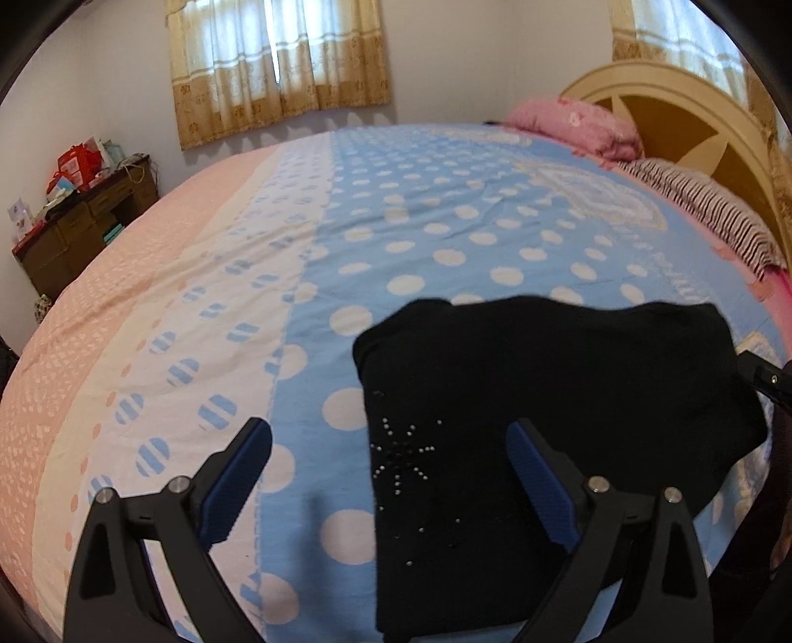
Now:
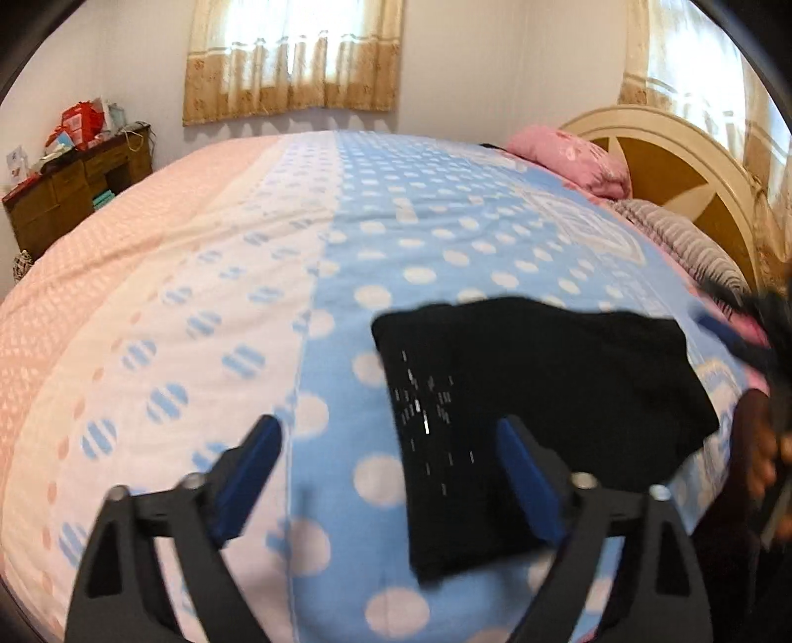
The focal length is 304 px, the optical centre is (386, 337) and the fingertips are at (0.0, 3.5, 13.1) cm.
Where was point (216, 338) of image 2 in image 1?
[194, 386]
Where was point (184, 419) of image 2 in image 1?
[167, 473]
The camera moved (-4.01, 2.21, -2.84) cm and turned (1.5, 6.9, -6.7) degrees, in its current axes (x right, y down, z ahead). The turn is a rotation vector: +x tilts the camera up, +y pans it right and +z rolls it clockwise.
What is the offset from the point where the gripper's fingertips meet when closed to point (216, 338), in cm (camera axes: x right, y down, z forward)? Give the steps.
Match in image 1: (194, 386)
Lens distortion: too large to triangulate
Depth by eye ≈ 19.5 cm
Right of the camera ≈ -12.4 cm
Down from the camera ≈ 0.1 cm
From the fingertips = (right, down, depth) - fingertips = (-12.4, 0.1, 19.5) - (0.0, 3.5, 13.1) = (-12.4, -3.4, 6.4) cm
If I closed now, would that point be between the fingertips? no
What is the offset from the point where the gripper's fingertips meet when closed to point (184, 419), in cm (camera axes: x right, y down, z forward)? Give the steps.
Match in image 1: (167, 473)
Lens distortion: too large to triangulate
Depth by eye ≈ 14.5 cm
Right of the camera ≈ -11.9 cm
Down from the camera ≈ 4.8 cm
From the fingertips = (right, down, depth) - fingertips = (-11.9, 4.8, 14.5) - (0.0, 3.5, 13.1) = (-11.9, 1.3, 1.4) cm
If I closed now, would that point be between the fingertips? no
